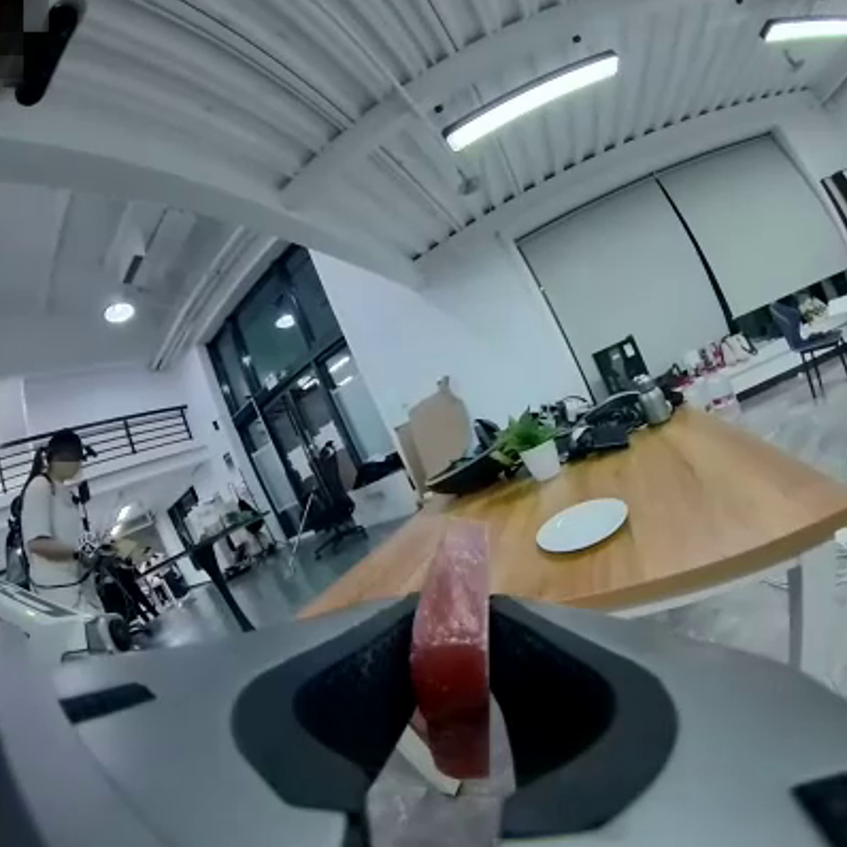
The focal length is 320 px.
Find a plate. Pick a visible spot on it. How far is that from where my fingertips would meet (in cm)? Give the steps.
Where the fingertips would meet: at (441, 599), depth ~ 10.7 cm
Plate: at (584, 524), depth ~ 50.5 cm
Forward = object depth - fingertip depth = 50.5 - 10.7 = 39.8 cm
Right of the fingertips ~ 20.9 cm
Down from the fingertips ~ 7.4 cm
Total distance = sqrt(forward**2 + right**2 + down**2) = sqrt(39.8**2 + 20.9**2 + 7.4**2) = 45.6 cm
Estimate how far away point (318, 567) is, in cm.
325.6
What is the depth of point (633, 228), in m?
2.778
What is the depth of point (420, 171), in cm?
211.1
